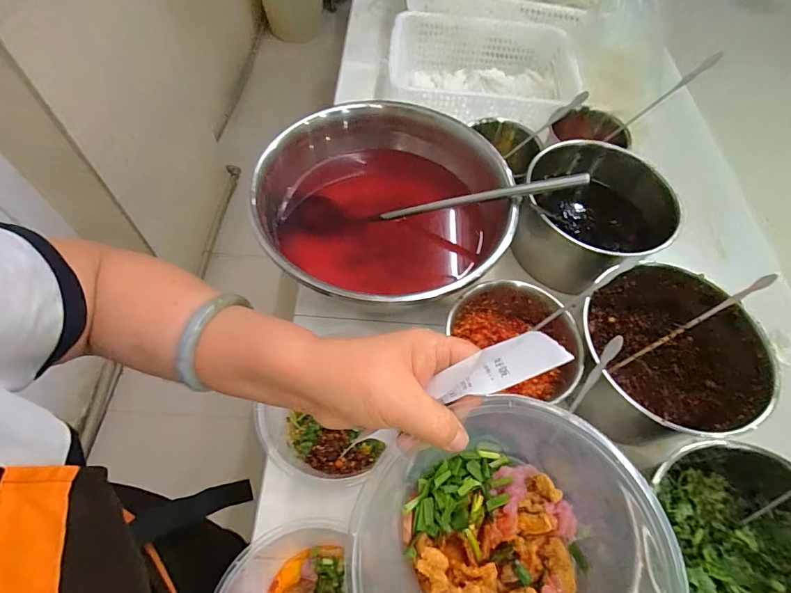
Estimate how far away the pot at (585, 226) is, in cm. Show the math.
Edges: (518, 217), (681, 217)
Real span ≈ 24.8 cm
Apparent span = 681 - 518 = 163 px
Focal length ≈ 410 px
Distance = focal length × real span / apparent span = 410 × 24.8 / 163 = 62.4 cm
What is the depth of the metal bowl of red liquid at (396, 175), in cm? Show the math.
Edges: (250, 202), (518, 202)
Real span ≈ 39.9 cm
Apparent span = 518 - 250 = 268 px
Distance = focal length × real span / apparent span = 410 × 39.9 / 268 = 61.0 cm
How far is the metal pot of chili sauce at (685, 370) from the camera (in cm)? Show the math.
Edges: (587, 358), (775, 358)
Real span ≈ 24.2 cm
Apparent span = 775 - 587 = 188 px
Distance = focal length × real span / apparent span = 410 × 24.2 / 188 = 52.8 cm
